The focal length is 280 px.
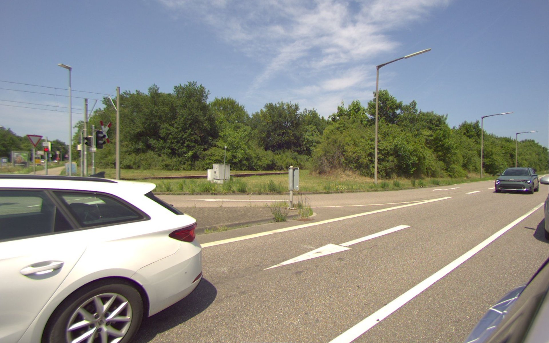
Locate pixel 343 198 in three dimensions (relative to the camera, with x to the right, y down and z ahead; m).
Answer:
(3.63, 1.45, 14.23)

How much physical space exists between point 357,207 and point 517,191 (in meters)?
14.2

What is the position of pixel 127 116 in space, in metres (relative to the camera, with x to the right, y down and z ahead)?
(-21.70, -7.47, 42.92)

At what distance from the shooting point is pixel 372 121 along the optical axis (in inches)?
1415

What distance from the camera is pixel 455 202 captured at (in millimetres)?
12305

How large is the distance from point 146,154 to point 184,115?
781 centimetres

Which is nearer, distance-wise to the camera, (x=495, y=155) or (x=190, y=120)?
(x=190, y=120)

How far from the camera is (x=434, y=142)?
36.3 m

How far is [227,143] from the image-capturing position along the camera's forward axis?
4471 cm

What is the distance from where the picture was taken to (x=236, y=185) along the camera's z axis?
53.2 feet

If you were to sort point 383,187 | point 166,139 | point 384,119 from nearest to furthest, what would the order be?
point 383,187 < point 384,119 < point 166,139

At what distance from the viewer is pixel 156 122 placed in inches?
1703

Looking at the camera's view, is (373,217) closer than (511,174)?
Yes

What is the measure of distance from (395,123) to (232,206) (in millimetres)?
27622

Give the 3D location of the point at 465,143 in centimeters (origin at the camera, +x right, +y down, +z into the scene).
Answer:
(2857, -355, 4176)

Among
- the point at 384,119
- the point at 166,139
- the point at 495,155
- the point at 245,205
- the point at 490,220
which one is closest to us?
the point at 490,220

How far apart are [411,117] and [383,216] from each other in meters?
27.8

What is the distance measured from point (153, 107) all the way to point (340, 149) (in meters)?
29.0

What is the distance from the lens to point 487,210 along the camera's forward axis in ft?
32.6

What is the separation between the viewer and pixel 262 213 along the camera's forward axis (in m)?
8.74

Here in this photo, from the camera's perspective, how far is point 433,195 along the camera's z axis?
1532cm

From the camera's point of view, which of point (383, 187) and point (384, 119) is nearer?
point (383, 187)

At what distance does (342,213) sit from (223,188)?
813cm
